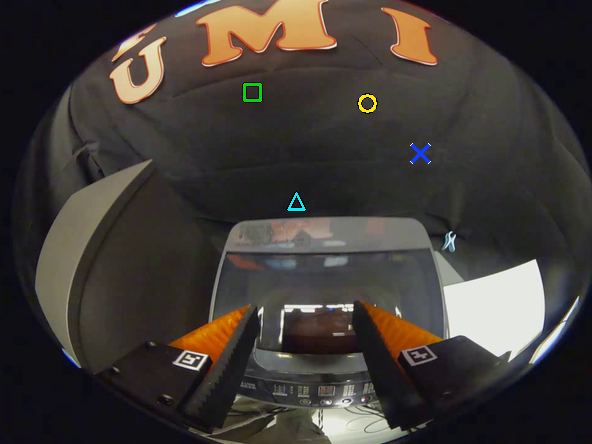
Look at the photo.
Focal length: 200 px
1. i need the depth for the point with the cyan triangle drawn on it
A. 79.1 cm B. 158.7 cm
A
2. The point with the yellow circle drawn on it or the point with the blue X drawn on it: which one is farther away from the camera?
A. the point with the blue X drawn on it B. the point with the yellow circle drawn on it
A
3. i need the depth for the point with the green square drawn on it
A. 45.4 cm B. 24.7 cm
A
